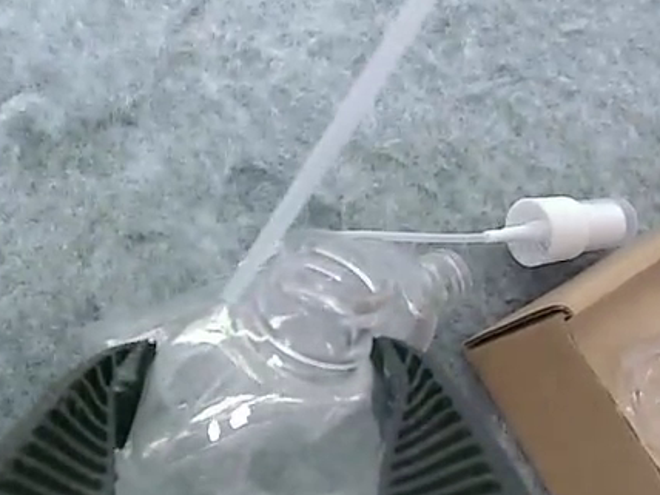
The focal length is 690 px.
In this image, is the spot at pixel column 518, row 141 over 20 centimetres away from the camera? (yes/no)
yes

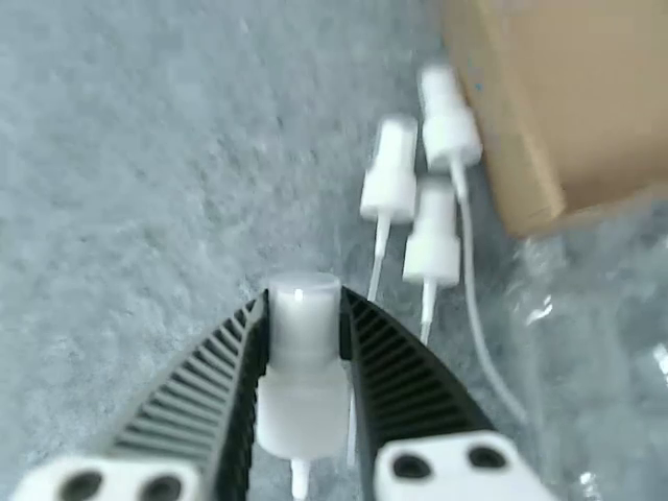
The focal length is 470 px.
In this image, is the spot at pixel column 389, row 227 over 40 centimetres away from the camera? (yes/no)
no

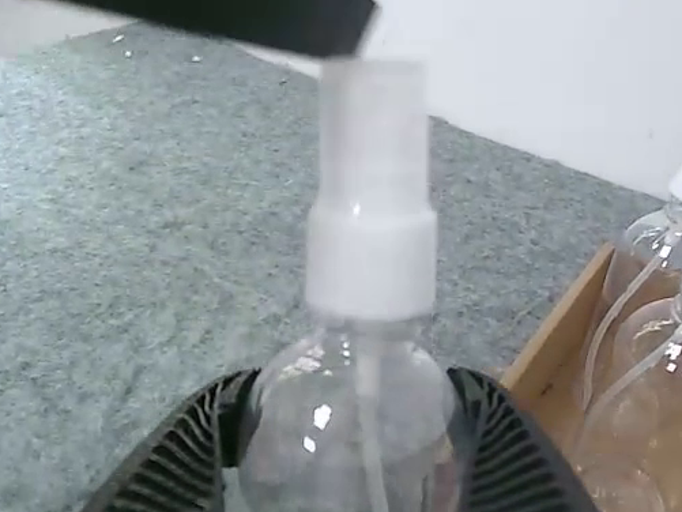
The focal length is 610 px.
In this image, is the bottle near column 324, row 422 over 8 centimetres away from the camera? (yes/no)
yes

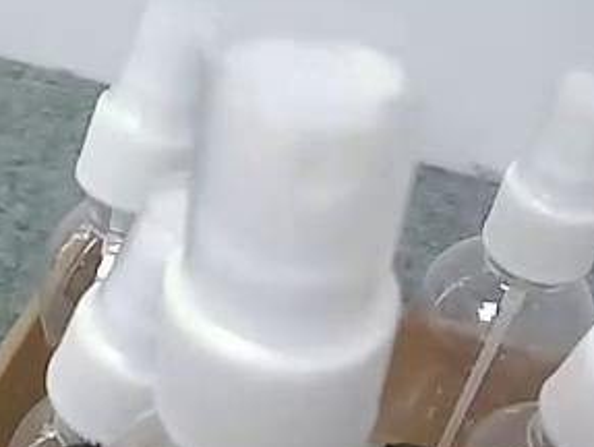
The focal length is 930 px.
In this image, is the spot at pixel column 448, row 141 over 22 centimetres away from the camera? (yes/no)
yes

